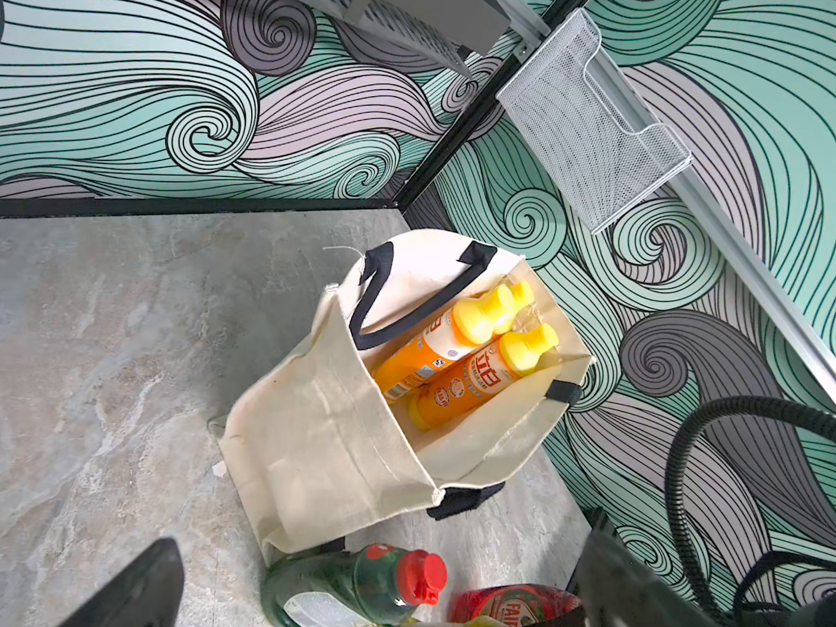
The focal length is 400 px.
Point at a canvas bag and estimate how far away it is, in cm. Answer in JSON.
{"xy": [326, 466], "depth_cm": 30.1}
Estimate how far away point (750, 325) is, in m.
0.599
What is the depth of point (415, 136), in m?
0.783
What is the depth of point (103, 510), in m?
0.342
